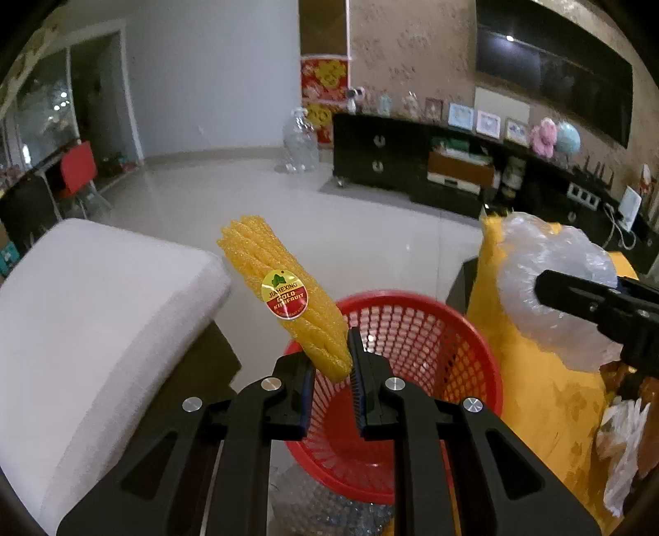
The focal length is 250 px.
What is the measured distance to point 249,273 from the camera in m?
0.091

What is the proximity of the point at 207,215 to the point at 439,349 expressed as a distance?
4.219ft

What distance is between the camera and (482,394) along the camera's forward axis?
190 millimetres

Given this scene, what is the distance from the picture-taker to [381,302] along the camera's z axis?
0.264 m

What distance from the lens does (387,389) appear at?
0.073 m

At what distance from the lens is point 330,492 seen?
243mm

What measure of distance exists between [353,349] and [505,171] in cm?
148.8

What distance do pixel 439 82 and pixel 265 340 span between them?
5.207 ft

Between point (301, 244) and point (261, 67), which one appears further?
point (261, 67)

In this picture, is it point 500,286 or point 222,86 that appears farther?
point 222,86

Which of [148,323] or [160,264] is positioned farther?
[160,264]

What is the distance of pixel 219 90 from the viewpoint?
5.094 ft

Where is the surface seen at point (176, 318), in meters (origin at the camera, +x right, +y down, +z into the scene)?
(-0.176, 0.051, 0.252)

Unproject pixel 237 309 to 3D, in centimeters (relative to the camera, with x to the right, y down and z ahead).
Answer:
(-28.9, 11.2, 75.4)

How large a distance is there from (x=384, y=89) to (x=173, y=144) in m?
2.205

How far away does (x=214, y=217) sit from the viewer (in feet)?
3.919

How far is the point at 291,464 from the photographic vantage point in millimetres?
269
